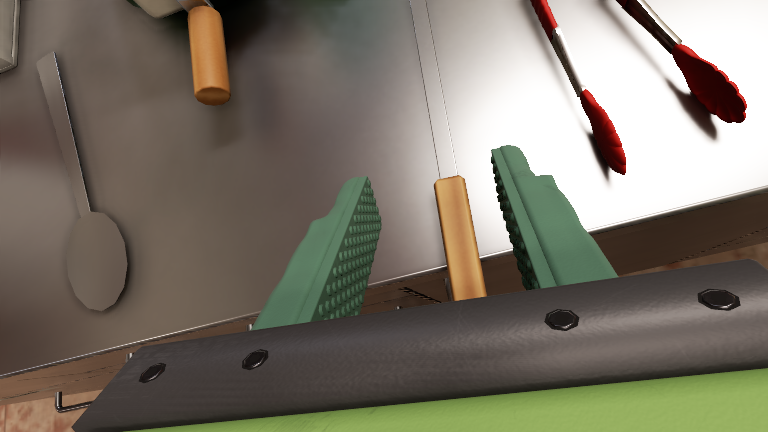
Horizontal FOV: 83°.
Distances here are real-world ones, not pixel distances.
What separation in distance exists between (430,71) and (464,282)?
0.151 m

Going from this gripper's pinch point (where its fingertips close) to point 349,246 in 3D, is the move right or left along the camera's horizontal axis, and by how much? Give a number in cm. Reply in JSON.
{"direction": "left", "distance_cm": 3.2}

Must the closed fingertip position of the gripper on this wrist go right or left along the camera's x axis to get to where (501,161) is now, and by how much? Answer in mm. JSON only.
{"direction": "right", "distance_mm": 22}

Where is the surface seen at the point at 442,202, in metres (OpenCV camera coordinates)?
(0.036, -0.008, 0.273)

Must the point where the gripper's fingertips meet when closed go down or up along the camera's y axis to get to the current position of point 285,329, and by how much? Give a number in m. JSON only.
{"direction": "down", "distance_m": 0.032}

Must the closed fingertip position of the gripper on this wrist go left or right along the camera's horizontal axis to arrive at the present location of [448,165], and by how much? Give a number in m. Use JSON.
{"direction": "right", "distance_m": 0.022}

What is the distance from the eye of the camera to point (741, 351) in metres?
0.053

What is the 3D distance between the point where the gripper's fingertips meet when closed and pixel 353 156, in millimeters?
138

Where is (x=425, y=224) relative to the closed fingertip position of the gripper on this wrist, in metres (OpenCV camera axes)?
(0.006, 0.017, 0.103)

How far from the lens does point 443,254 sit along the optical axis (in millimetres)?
279

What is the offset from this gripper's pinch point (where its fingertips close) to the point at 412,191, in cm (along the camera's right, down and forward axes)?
(-0.2, -0.5, 11.1)

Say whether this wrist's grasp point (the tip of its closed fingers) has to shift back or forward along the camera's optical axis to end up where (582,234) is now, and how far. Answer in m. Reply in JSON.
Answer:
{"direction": "back", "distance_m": 0.082}

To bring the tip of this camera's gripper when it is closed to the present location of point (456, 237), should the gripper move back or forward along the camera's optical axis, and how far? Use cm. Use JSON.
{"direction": "forward", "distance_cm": 8.2}

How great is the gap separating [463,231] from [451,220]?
10 millimetres

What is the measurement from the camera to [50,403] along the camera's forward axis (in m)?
1.384

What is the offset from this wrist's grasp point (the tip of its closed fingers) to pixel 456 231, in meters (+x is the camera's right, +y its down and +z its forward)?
(0.023, 0.021, 0.082)

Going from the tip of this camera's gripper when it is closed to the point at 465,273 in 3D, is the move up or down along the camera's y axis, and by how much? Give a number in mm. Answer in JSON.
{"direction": "down", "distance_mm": 45}

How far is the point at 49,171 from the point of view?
1.256 feet

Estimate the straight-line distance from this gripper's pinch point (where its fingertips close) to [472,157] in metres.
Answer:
0.116
